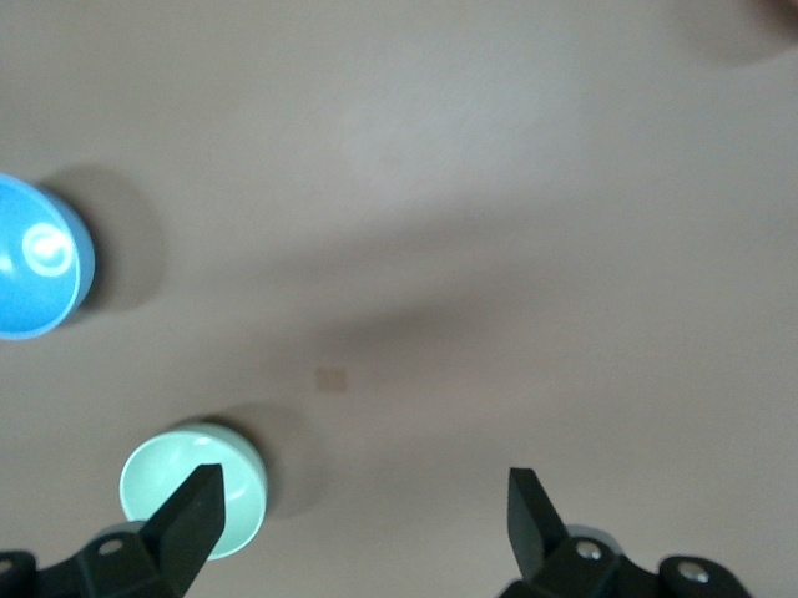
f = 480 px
do i go right to grab the blue bowl at [45, 242]?
(a) Yes
(b) No
-> b
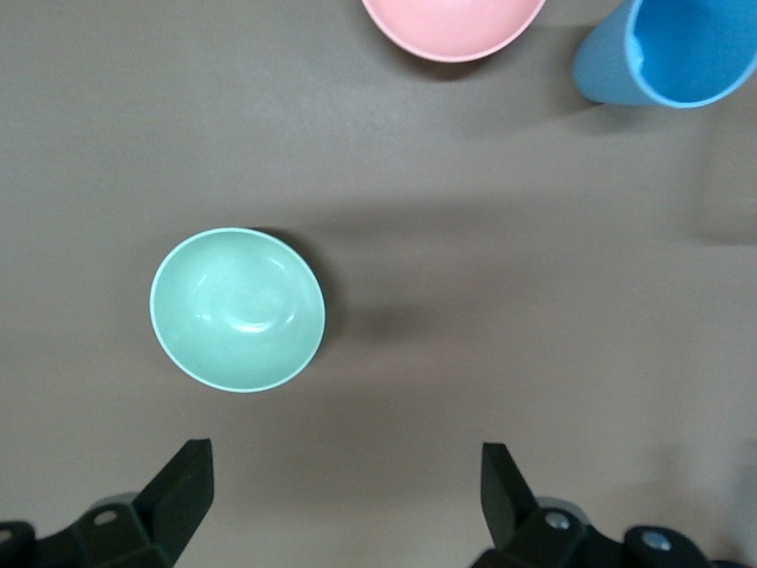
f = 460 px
do i go right to grab the blue cup at [679, 53]?
(a) No
(b) Yes
-> b
